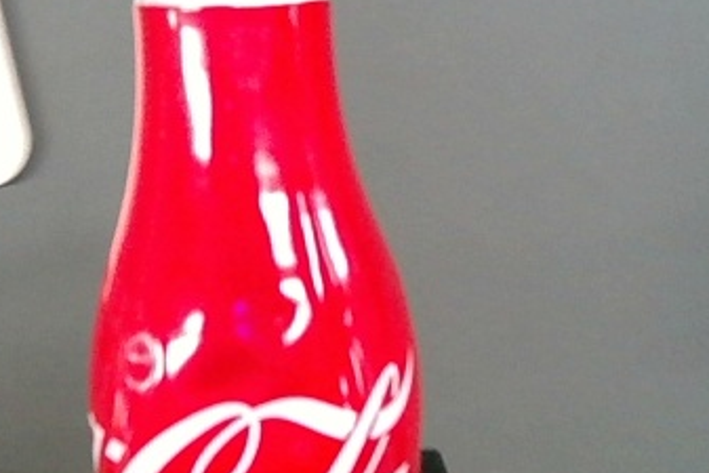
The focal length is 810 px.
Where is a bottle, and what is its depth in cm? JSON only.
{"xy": [255, 387], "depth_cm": 10.6}
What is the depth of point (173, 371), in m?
0.11
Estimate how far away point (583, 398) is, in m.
0.60
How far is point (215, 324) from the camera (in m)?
0.11
